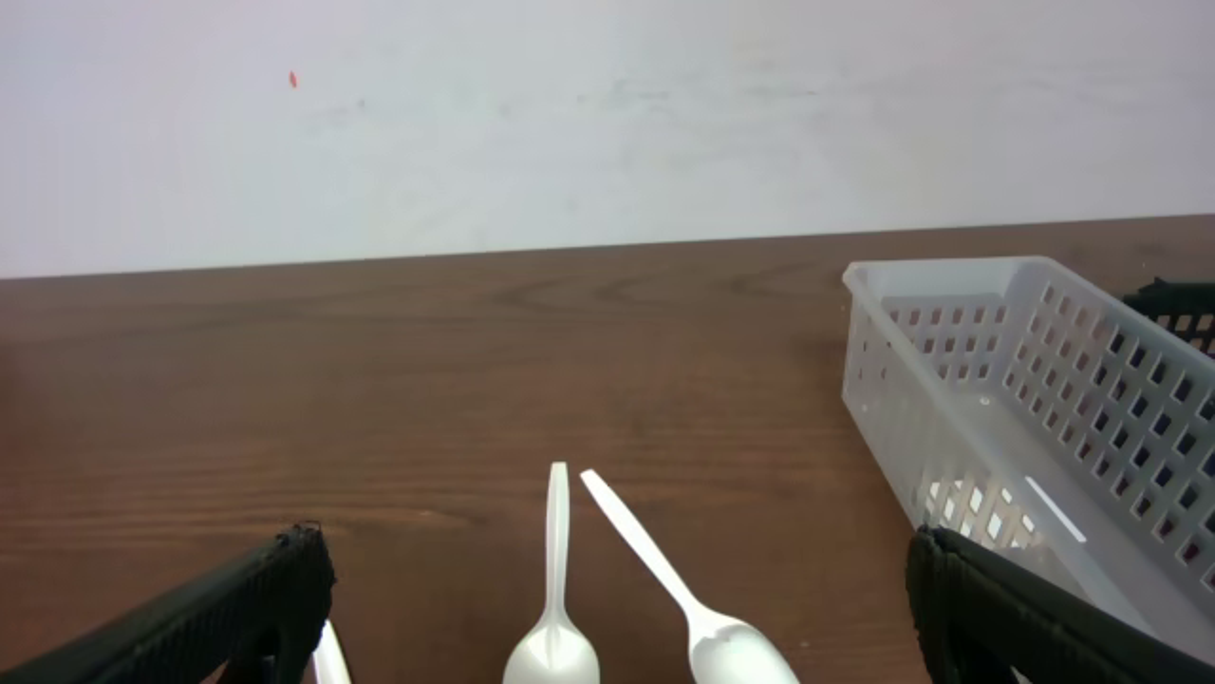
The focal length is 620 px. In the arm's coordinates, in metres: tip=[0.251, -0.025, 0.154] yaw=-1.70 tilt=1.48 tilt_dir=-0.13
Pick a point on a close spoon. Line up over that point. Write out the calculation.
Close spoon: at (731, 654)
Where the gripper would land: below the image
Gap right in the image ≈ 0.048 m
Gap up in the image ≈ 0.082 m
Image right, in the arm's axes = (cos(yaw), sin(yaw)) = (cos(-1.70), sin(-1.70)) = (-0.129, -0.992)
Image up, in the arm's axes = (-sin(yaw), cos(yaw)) = (0.992, -0.129)
Move = gap right * image right + gap up * image up = 0.048 * (-0.129, -0.992) + 0.082 * (0.992, -0.129) = (0.075, -0.058) m
Target = tip + move = (0.251, -0.025) + (0.075, -0.058) = (0.326, -0.083) m
Length of the move = sqrt(0.075^2 + (-0.058)^2) = 0.095 m
Lined up before the move (within 0.02 m)? 0.095 >= 0.02, so no
